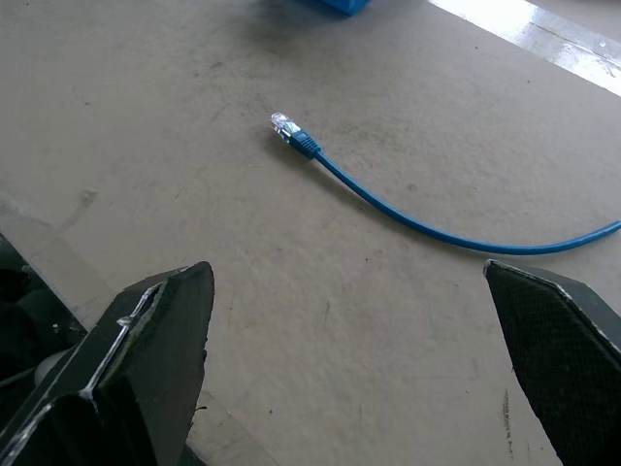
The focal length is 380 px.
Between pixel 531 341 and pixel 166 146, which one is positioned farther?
pixel 166 146

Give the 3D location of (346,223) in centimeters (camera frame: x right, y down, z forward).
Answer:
(2.2, -0.5, 20.3)

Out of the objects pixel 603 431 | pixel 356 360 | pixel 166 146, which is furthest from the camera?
pixel 166 146

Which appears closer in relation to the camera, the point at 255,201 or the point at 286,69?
the point at 255,201

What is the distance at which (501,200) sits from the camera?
0.701 ft

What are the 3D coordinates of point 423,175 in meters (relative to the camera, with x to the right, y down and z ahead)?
(0.068, -0.033, 0.221)

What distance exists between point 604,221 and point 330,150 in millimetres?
157

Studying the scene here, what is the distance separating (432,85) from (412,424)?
0.688 ft

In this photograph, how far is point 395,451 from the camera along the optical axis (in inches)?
5.95

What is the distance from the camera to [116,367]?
0.058 meters

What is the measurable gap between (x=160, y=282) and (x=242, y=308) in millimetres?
103

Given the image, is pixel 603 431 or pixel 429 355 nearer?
pixel 603 431

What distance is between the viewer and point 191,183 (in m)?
0.209

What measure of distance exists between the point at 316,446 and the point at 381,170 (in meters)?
0.145

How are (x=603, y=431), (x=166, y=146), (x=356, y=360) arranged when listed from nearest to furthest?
1. (x=603, y=431)
2. (x=356, y=360)
3. (x=166, y=146)

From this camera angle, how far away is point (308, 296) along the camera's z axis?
182 mm

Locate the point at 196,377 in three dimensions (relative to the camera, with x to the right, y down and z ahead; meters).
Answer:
(-0.024, 0.031, 0.083)

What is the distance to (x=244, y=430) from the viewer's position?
151mm

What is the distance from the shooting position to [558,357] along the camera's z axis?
7.0cm

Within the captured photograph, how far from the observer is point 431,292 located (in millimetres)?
186

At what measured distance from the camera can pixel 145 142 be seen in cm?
22.2

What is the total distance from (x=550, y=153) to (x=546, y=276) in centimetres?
18.9

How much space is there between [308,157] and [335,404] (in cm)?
13.1
